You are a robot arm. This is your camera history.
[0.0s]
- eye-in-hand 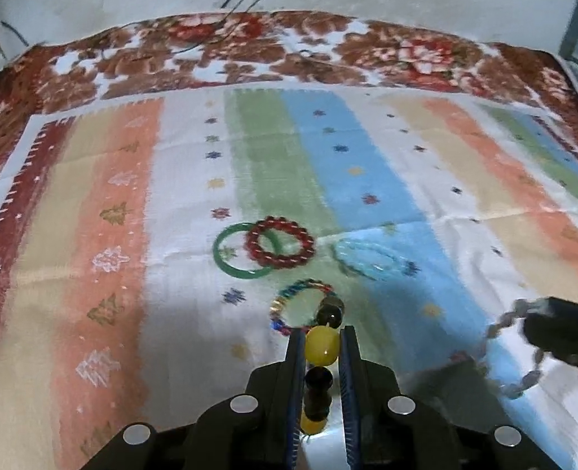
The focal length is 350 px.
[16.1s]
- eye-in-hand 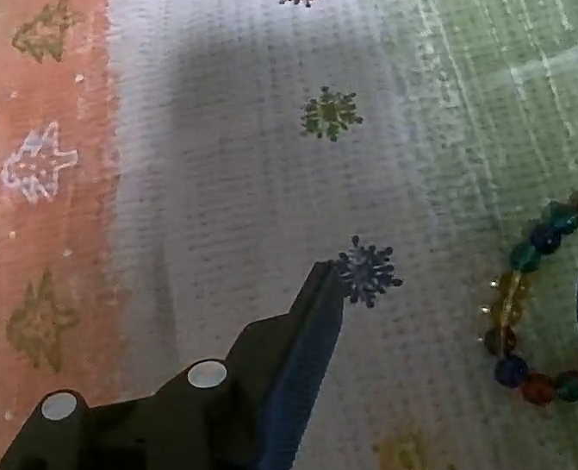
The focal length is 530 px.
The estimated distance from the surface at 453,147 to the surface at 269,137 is 65 mm.
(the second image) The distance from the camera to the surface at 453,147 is 170 mm.
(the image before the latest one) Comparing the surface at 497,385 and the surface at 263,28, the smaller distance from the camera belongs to the surface at 497,385.
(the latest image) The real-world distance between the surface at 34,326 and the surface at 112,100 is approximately 97 mm.
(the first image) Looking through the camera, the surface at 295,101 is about 632 mm away.
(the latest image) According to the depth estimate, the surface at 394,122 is 178 mm from the camera.
